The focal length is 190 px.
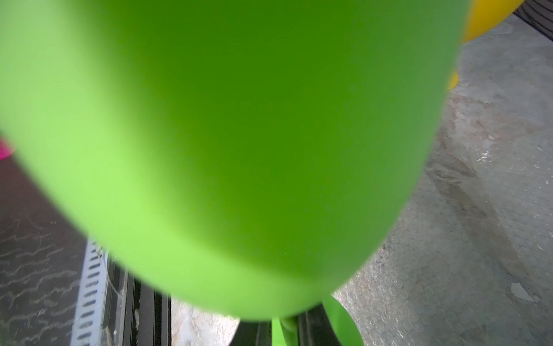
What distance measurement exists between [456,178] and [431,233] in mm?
86

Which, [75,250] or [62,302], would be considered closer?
[62,302]

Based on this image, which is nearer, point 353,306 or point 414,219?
point 353,306

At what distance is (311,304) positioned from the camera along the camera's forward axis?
6.9cm

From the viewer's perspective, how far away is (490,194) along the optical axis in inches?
10.15

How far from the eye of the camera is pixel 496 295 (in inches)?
8.48

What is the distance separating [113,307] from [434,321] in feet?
1.278

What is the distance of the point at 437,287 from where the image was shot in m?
0.224

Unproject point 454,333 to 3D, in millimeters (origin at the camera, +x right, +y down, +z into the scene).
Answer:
(184, 162, 207)

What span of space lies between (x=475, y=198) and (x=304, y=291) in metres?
0.314

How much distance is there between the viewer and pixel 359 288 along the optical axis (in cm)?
23.3

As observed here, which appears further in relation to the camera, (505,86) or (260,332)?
(505,86)

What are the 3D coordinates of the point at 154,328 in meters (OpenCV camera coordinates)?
(-0.158, 0.182, 0.240)

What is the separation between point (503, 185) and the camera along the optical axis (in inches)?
10.26

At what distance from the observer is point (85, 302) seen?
26.0 cm

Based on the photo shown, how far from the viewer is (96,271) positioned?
0.275 meters

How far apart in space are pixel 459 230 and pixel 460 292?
0.220 feet
